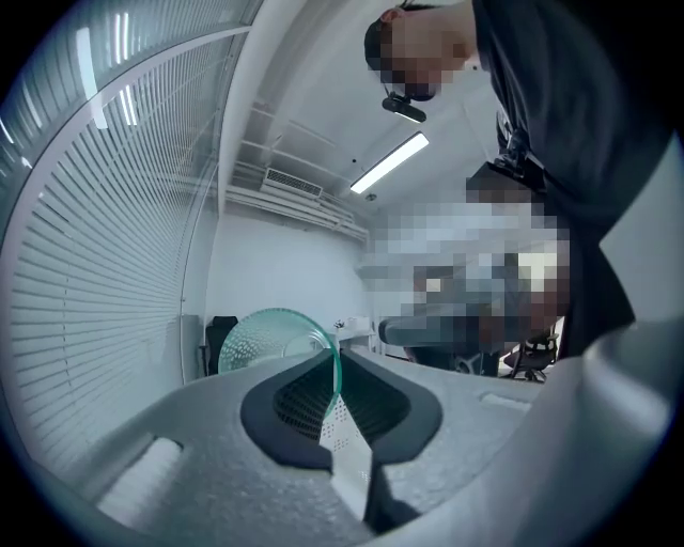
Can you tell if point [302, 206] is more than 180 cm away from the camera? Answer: Yep.
